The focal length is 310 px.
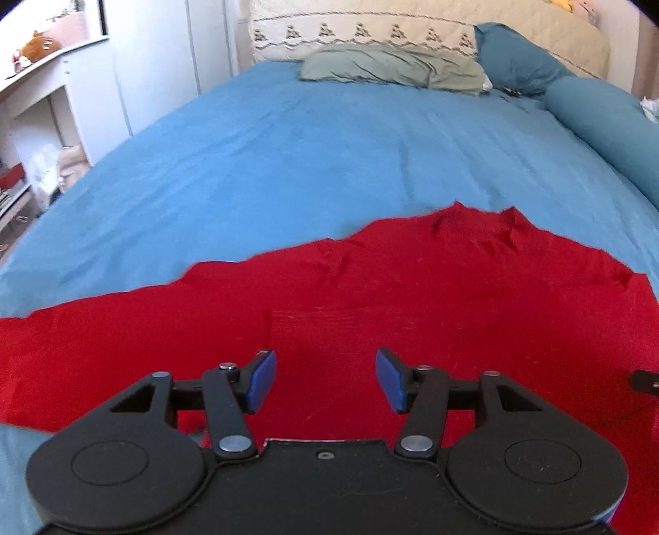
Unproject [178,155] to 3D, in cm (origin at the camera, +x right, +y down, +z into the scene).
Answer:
(-23.8, -20.3, 41.2)

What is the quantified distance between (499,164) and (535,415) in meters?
0.454

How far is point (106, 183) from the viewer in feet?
1.185

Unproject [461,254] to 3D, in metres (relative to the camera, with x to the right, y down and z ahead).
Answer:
(0.116, -0.025, 0.247)

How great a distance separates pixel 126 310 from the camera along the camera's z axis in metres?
0.208

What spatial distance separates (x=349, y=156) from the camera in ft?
1.277

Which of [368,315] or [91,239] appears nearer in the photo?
[368,315]

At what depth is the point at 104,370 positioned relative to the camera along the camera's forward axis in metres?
0.172

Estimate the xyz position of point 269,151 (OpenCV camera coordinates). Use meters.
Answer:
(-0.085, -0.189, 0.404)

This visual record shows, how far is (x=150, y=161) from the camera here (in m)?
0.404

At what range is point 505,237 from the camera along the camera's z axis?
265mm

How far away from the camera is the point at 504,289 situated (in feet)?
0.718

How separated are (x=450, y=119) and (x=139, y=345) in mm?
663

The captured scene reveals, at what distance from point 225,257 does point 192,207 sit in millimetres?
103

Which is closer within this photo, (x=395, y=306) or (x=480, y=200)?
(x=395, y=306)

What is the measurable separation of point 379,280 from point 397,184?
6.46 inches

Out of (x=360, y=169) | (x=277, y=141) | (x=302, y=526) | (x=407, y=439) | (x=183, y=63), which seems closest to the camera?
(x=302, y=526)

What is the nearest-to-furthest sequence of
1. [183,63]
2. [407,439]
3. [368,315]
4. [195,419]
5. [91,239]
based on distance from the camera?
[407,439] < [195,419] < [368,315] < [91,239] < [183,63]

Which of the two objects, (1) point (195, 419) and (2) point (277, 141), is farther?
(2) point (277, 141)

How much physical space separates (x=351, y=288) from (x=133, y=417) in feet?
0.582

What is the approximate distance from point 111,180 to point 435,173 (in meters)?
0.476

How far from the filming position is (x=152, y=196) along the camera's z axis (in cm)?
32.9

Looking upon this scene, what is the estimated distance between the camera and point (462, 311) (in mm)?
205
